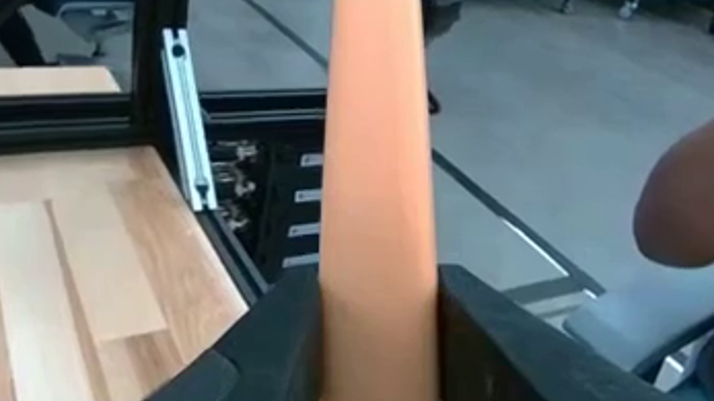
(1) Is distance camera to the fork at (379, 116) smaller than 0.1 feet? Reply YES or NO.
Solution: NO.
(2) From the camera's point of view, which is nearer: the surface at (560, 290) or the surface at (628, 163)?
Solution: The surface at (560, 290).
(3) Which one is closer to the lens, the surface at (138, 251) or the surface at (198, 399), in this image?
Solution: The surface at (198, 399).
(4) How far does the surface at (391, 91) lie from the point of view of this shot?
Solution: 0.4 feet.
